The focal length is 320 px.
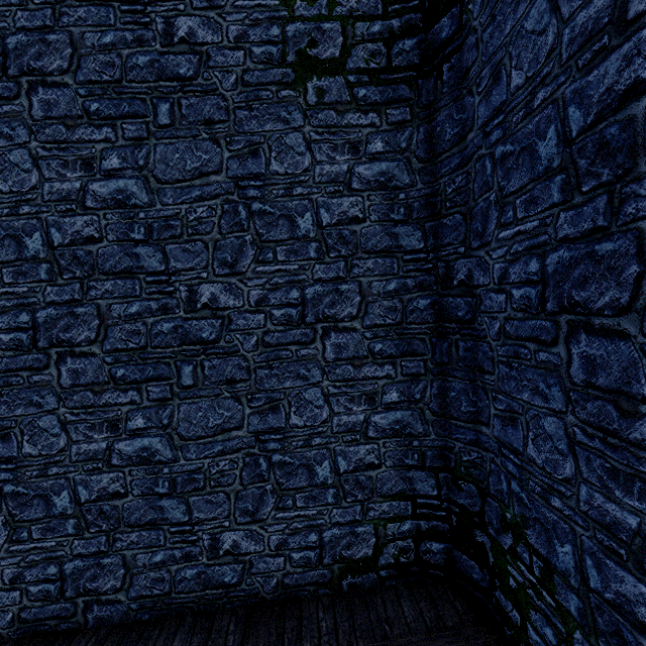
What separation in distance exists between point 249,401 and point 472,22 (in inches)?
207

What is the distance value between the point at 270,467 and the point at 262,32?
5899mm

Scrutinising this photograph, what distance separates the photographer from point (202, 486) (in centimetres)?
447

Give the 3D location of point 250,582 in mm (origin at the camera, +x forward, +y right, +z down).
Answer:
(4578, -1023, 3684)

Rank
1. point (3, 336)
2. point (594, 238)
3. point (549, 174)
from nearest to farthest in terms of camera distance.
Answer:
point (594, 238) < point (549, 174) < point (3, 336)

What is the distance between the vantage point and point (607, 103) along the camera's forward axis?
217 centimetres

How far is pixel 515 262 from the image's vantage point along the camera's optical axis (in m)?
3.19

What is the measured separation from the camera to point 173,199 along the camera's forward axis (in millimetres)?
4289

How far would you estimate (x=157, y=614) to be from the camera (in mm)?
4492

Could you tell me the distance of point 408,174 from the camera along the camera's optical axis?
14.7 feet

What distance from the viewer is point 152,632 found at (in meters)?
4.29

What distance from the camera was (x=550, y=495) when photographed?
9.66ft

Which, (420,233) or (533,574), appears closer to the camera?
(533,574)

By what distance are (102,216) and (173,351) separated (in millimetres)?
1986

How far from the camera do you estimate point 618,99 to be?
2.09 meters

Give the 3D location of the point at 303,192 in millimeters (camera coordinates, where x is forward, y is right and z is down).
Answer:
(4422, -269, -1789)

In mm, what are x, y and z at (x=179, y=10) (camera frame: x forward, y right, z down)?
(4203, -1872, -4065)

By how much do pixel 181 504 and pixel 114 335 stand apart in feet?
8.12

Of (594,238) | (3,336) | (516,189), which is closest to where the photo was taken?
(594,238)

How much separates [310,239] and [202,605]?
5.33 metres

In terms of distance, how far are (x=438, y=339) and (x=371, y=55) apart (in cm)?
401

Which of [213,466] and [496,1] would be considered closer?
[496,1]

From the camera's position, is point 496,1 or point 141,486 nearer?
point 496,1
